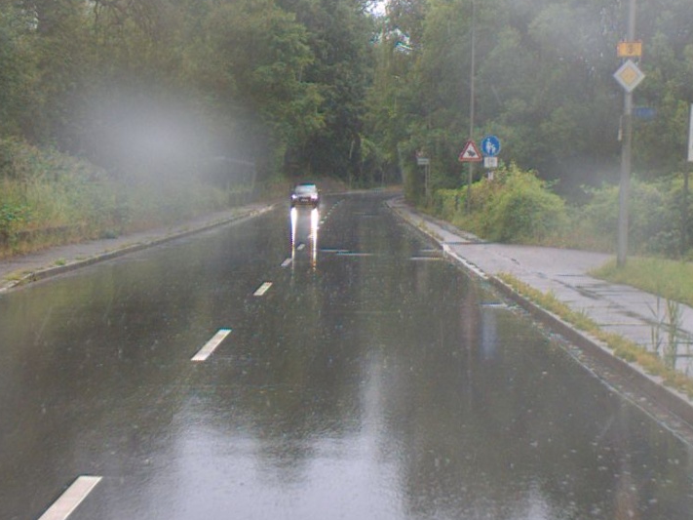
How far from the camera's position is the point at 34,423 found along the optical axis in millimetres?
35061

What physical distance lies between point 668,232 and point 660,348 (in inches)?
1037

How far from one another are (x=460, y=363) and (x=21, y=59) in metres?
25.6

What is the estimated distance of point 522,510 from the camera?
24.3 feet

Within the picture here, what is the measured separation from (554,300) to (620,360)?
18.8 feet

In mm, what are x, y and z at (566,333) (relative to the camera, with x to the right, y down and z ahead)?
(2436, 766, 17402)

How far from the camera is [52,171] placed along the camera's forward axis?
1704 inches

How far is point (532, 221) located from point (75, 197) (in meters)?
12.0

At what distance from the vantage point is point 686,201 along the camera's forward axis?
1575 inches

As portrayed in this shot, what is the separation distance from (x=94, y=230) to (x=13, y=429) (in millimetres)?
8139

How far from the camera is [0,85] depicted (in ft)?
111

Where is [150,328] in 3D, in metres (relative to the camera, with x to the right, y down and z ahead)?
(-7.04, 2.32, 56.94)

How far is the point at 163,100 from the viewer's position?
55902 millimetres

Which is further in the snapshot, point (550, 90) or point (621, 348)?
point (550, 90)

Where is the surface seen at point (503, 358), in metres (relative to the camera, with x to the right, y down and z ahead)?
(4.85, 2.89, 48.73)

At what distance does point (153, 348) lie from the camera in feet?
187

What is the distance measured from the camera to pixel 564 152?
7039 cm

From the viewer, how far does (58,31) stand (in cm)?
4295

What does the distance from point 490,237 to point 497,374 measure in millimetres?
6516
